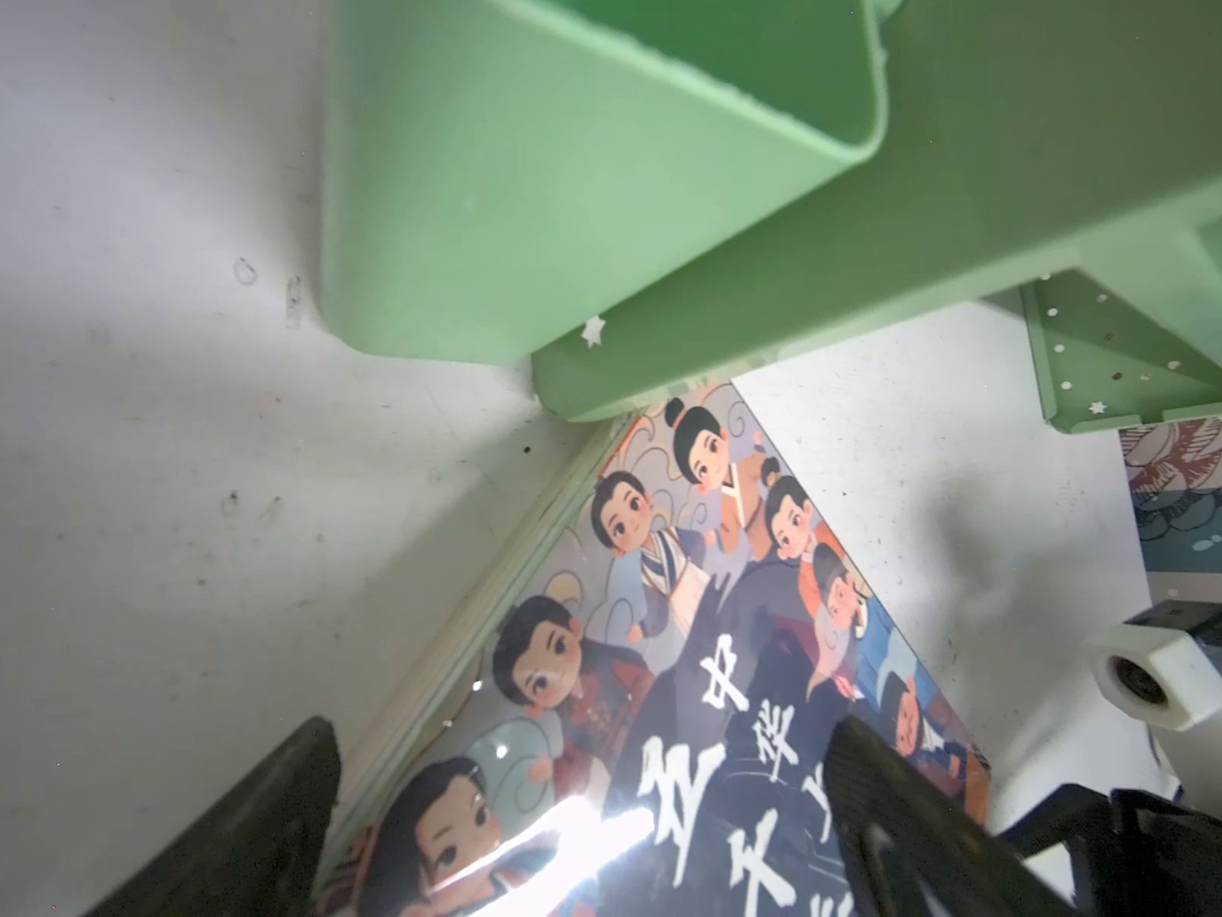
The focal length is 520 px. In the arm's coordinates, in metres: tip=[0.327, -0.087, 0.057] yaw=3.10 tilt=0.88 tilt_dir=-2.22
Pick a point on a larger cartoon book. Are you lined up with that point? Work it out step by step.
Larger cartoon book: pixel (596, 772)
Going straight down, the gripper lands at: (514, 716)
Gap right in the picture ≈ 0.022 m
Gap up in the picture ≈ -0.014 m
Picture right, in the arm's axes = (cos(yaw), sin(yaw)) = (cos(3.10), sin(3.10)) = (-0.999, 0.042)
Picture up, in the arm's axes = (-sin(yaw), cos(yaw)) = (-0.042, -0.999)
Move = gap right · picture right + gap up · picture up = 0.022 · (-0.999, 0.042) + (-0.014) · (-0.042, -0.999) = (-0.021, 0.015) m
Goal = tip + move = (0.327, -0.087) + (-0.021, 0.015) = (0.306, -0.072) m
Distance to move = √((-0.021)² + 0.015²) = 0.026 m
Lined up (within 0.02 m)? 0.026 ≥ 0.02, so no
